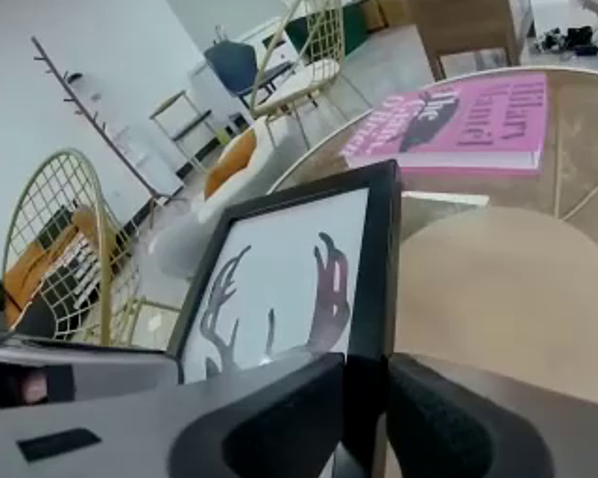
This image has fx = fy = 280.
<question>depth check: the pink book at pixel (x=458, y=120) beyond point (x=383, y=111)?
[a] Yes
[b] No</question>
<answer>[b]</answer>
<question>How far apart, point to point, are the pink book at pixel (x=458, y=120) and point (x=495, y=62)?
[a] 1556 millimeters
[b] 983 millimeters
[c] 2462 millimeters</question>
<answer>[a]</answer>
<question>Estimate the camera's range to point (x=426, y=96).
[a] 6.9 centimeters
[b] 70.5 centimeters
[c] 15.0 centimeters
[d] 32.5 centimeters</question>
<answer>[d]</answer>
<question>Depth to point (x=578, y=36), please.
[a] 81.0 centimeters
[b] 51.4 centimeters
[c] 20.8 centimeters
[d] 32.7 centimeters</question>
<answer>[a]</answer>
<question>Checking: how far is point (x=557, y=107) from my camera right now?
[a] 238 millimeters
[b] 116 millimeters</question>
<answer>[a]</answer>
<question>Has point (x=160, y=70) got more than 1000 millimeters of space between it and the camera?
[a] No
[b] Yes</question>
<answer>[b]</answer>
